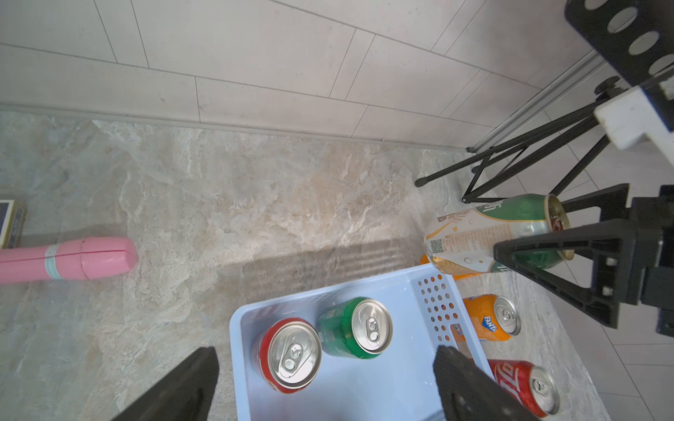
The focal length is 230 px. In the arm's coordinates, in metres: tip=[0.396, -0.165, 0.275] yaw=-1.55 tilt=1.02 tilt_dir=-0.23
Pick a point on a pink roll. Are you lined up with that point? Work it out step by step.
Pink roll: pixel (94, 258)
Spot straight below the gripper: (268, 356)
Error right in the image ≈ -0.183 m
Error up in the image ≈ 0.088 m
Image right, in the arm's axes = (cos(yaw), sin(yaw)) = (cos(-1.55), sin(-1.55)) = (0.021, -1.000)
Image up, in the arm's axes = (-sin(yaw), cos(yaw)) = (1.000, 0.021)
Move = error right × image right + error up × image up = -0.183 × (0.021, -1.000) + 0.088 × (1.000, 0.021) = (0.084, 0.185) m
New position = tip + move = (0.396, -0.165) + (0.084, 0.185) = (0.480, 0.020) m
Distance to move = √(0.084² + 0.185²) = 0.203 m
Lined up (within 0.02 m)? 0.203 ≥ 0.02, so no
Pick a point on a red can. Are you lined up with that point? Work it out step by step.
Red can: pixel (286, 353)
Spot straight below the gripper: (268, 356)
Error right in the image ≈ 0.016 m
Error up in the image ≈ 0.003 m
Image right, in the arm's axes = (cos(yaw), sin(yaw)) = (cos(-1.55), sin(-1.55)) = (0.021, -1.000)
Image up, in the arm's axes = (-sin(yaw), cos(yaw)) = (1.000, 0.021)
Move = error right × image right + error up × image up = 0.016 × (0.021, -1.000) + 0.003 × (1.000, 0.021) = (0.003, -0.016) m
New position = tip + move = (0.396, -0.165) + (0.003, -0.016) = (0.399, -0.181) m
Distance to move = √(0.003² + (-0.016)²) = 0.016 m
Lined up (within 0.02 m)? 0.016 < 0.02, so yes
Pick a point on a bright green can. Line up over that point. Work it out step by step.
Bright green can: pixel (354, 326)
Spot straight below the gripper: (268, 356)
Error right in the image ≈ 0.089 m
Error up in the image ≈ 0.026 m
Image right, in the arm's axes = (cos(yaw), sin(yaw)) = (cos(-1.55), sin(-1.55)) = (0.021, -1.000)
Image up, in the arm's axes = (-sin(yaw), cos(yaw)) = (1.000, 0.021)
Move = error right × image right + error up × image up = 0.089 × (0.021, -1.000) + 0.026 × (1.000, 0.021) = (0.028, -0.088) m
New position = tip + move = (0.396, -0.165) + (0.028, -0.088) = (0.424, -0.253) m
Distance to move = √(0.028² + (-0.088)²) = 0.092 m
Lined up before the move (within 0.02 m)? 0.092 ≥ 0.02, so no
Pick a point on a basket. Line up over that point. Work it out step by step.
Basket: pixel (382, 388)
Spot straight below the gripper: (268, 356)
Error right in the image ≈ 0.188 m
Error up in the image ≈ -0.039 m
Image right, in the arm's axes = (cos(yaw), sin(yaw)) = (cos(-1.55), sin(-1.55)) = (0.021, -1.000)
Image up, in the arm's axes = (-sin(yaw), cos(yaw)) = (1.000, 0.021)
Move = error right × image right + error up × image up = 0.188 × (0.021, -1.000) + (-0.039) × (1.000, 0.021) = (-0.035, -0.189) m
New position = tip + move = (0.396, -0.165) + (-0.035, -0.189) = (0.361, -0.354) m
Distance to move = √((-0.035)² + (-0.189)²) = 0.192 m
Lined up before the move (within 0.02 m)? 0.192 ≥ 0.02, so no
